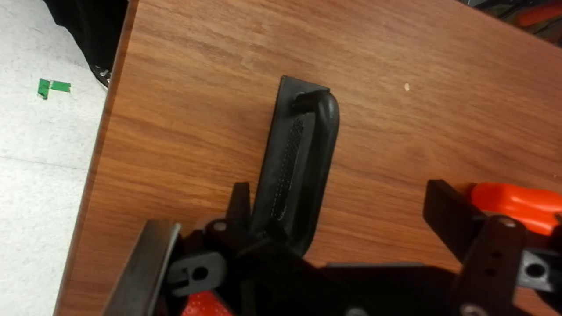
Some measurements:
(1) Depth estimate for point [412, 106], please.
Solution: approx. 23.7 cm
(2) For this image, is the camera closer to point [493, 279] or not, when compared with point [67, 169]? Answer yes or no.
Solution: yes
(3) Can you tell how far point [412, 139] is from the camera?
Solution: approx. 24.0 cm
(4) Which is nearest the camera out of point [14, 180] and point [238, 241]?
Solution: point [238, 241]
